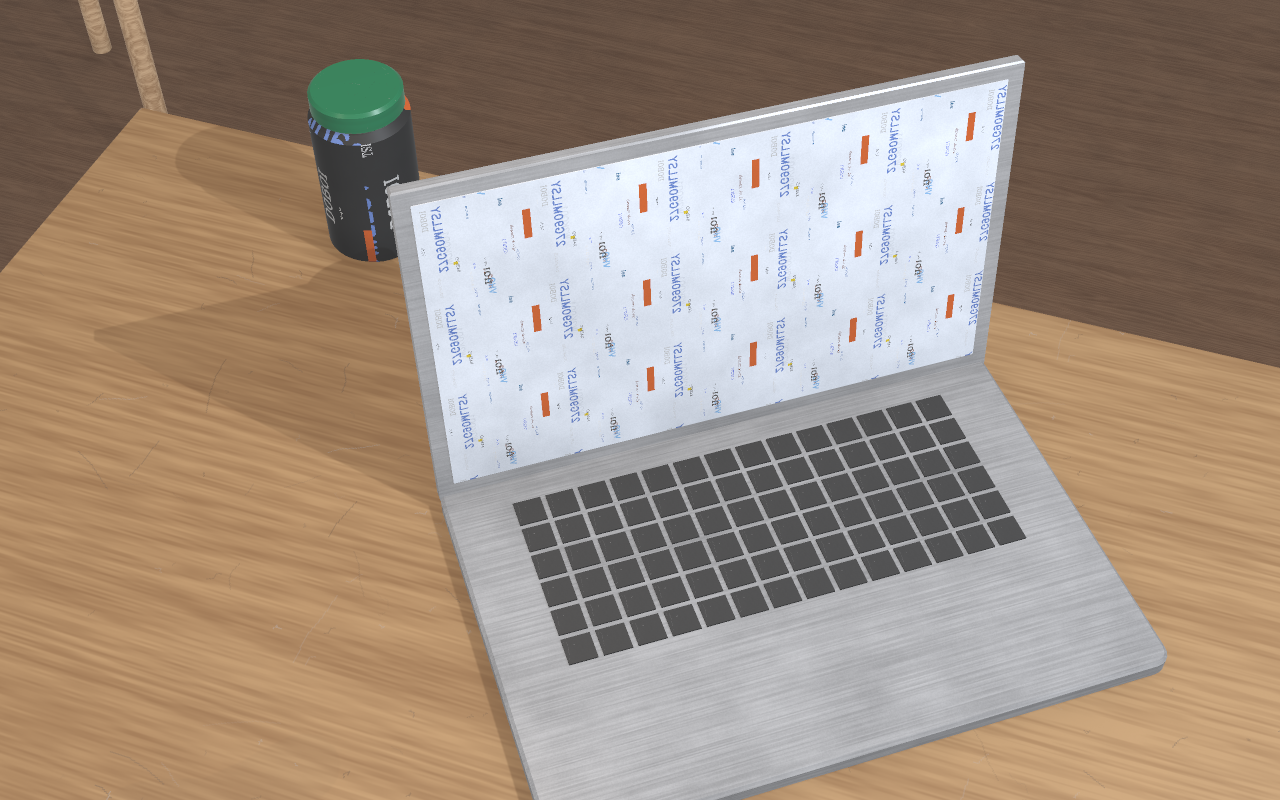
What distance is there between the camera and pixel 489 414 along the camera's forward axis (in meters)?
0.895

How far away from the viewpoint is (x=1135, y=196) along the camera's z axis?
7.445ft

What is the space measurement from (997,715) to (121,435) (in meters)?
0.525

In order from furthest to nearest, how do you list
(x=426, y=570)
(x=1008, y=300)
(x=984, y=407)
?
(x=1008, y=300) > (x=984, y=407) > (x=426, y=570)

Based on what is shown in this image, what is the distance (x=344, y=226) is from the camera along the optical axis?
3.416 feet

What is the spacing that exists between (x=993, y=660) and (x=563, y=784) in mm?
233

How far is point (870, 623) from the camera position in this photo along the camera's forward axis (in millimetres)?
868

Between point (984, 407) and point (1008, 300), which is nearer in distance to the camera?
point (984, 407)

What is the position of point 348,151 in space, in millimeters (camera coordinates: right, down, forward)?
(-176, -150, 991)

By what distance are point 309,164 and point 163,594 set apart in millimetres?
360

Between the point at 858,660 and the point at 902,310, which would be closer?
the point at 858,660

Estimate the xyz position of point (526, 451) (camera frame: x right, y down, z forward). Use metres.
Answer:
(-0.064, 0.029, 0.921)

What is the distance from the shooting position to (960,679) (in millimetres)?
845

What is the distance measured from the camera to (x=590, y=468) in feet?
3.076

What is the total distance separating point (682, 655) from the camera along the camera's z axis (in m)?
0.855

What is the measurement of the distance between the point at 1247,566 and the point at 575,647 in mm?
375

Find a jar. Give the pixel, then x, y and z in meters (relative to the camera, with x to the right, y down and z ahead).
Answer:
[361,153], at (-0.168, -0.149, 0.992)

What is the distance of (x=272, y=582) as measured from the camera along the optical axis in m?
0.899
